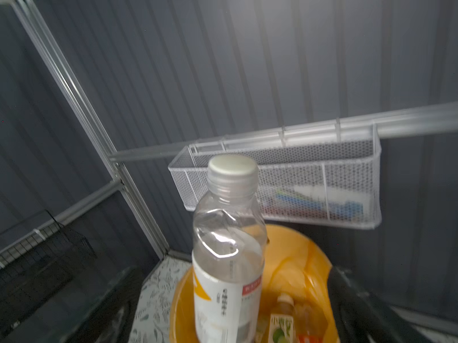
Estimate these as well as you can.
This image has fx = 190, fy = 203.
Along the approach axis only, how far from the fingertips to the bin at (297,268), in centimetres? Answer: 20.0 centimetres
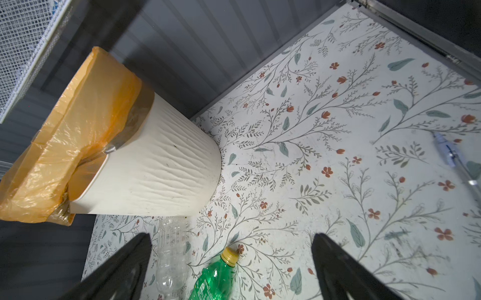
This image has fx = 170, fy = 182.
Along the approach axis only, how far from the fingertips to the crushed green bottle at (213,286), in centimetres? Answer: 9.5 centimetres
